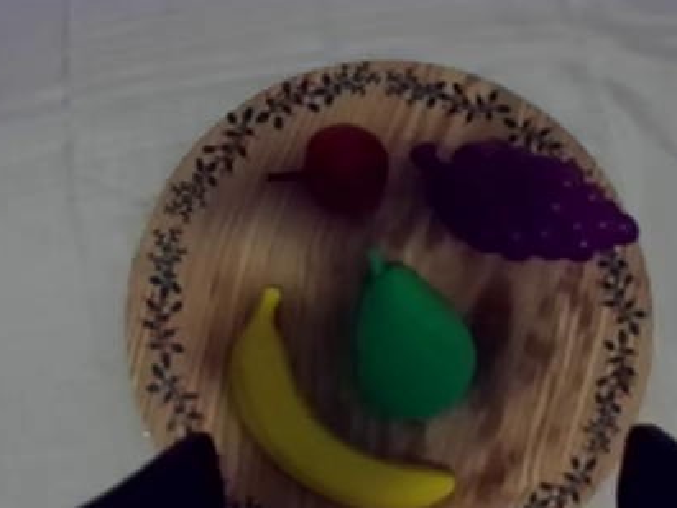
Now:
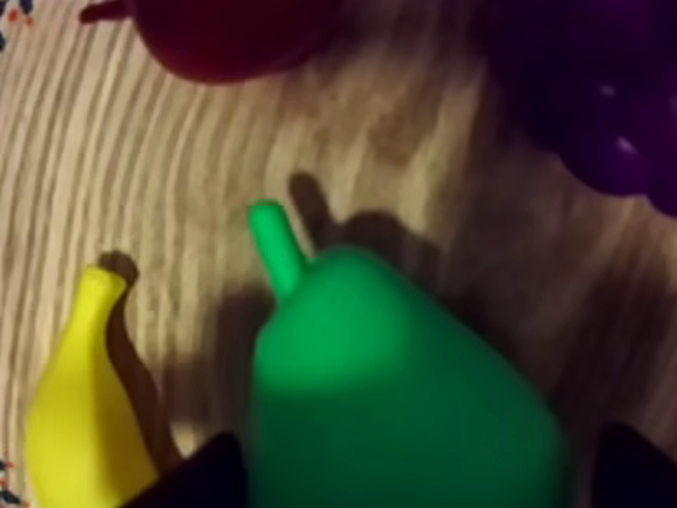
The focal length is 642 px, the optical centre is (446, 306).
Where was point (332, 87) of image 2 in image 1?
[372, 217]
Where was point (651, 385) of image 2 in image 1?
[509, 335]
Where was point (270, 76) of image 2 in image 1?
[346, 214]
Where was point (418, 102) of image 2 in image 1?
[407, 224]
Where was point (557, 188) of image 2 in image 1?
[462, 256]
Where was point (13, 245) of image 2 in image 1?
[218, 280]
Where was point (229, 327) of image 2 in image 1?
[329, 317]
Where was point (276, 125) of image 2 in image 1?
[350, 232]
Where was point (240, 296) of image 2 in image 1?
[334, 303]
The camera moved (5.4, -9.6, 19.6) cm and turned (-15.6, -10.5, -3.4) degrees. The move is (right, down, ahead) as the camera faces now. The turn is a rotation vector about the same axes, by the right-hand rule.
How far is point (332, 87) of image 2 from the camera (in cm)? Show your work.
Same point in image 1: (372, 217)
Lens distortion: too large to triangulate
Depth by eye ≈ 13.6 cm
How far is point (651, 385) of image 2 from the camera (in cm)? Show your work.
Same point in image 1: (509, 335)
Lens distortion: too large to triangulate
Depth by eye ≈ 14.9 cm
